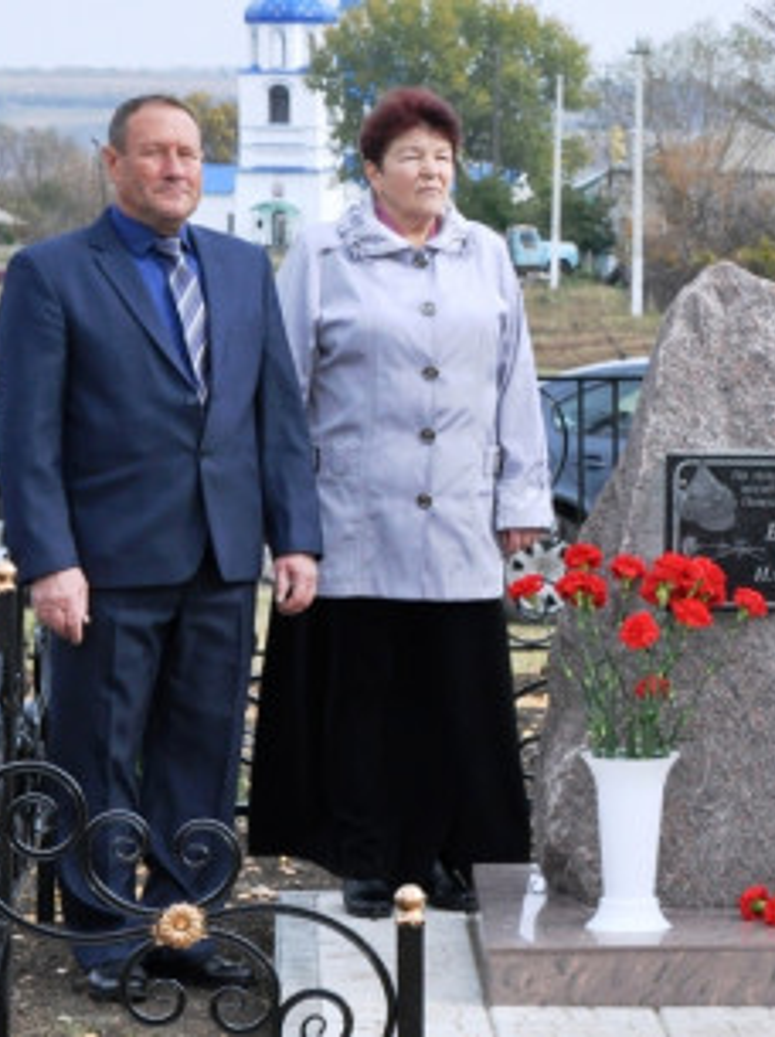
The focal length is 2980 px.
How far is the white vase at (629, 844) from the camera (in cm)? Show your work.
Opposite edges: (629, 757), (625, 937)
Physical size ≈ 36.1 cm
Size in the image = sqrt((629 - 625)^2 + (937 - 757)^2) = 180 px
Distance = focal length * physical size / size in the image = 2980 * 36.1 / 180 = 597.7 cm
